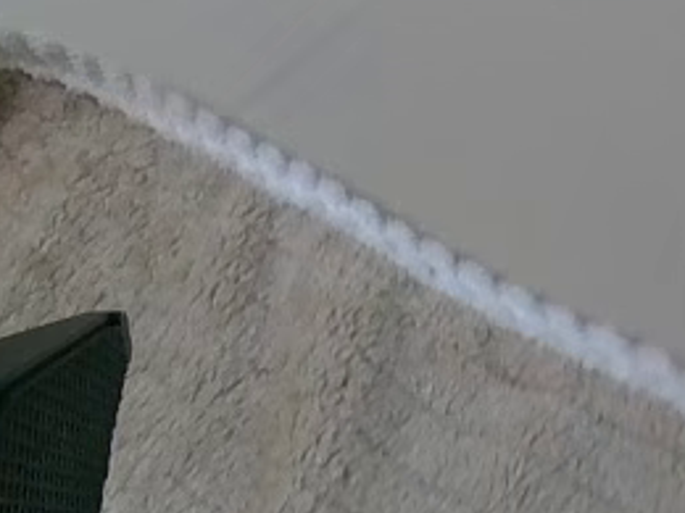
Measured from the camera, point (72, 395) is 8.7 cm away.
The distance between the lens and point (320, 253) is 20.4 cm.
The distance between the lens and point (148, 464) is 19.0 cm.
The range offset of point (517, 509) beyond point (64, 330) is 7.4 cm.
